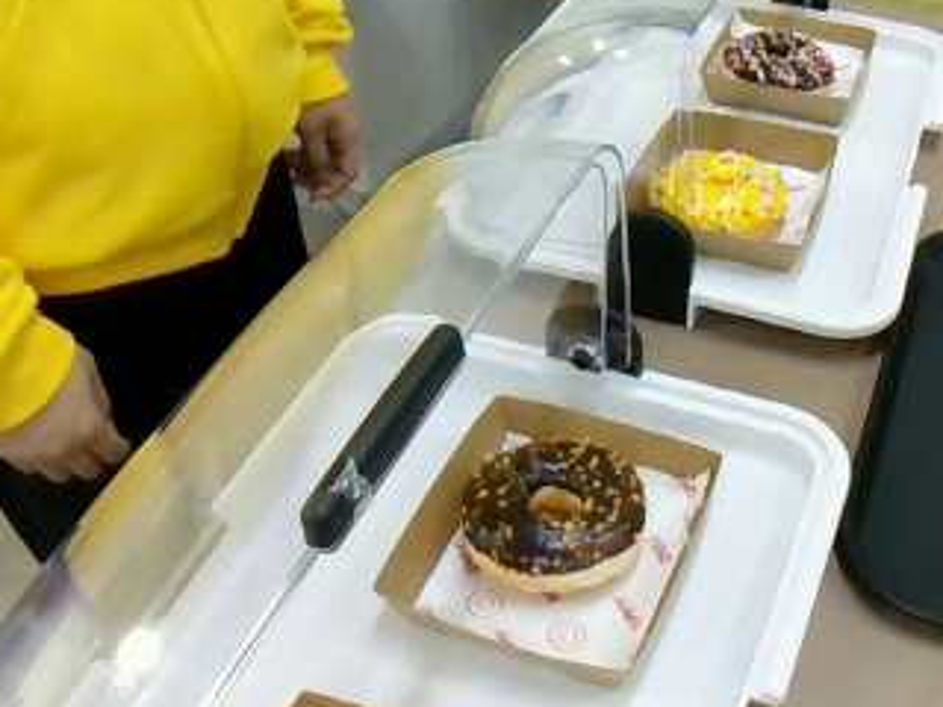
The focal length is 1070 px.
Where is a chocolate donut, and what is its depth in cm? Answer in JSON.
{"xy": [549, 508], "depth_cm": 52.9}
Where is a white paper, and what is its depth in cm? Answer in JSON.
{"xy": [596, 631], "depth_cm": 50.4}
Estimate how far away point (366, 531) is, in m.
0.551
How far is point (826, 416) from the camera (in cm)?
60.7
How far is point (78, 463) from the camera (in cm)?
63.8
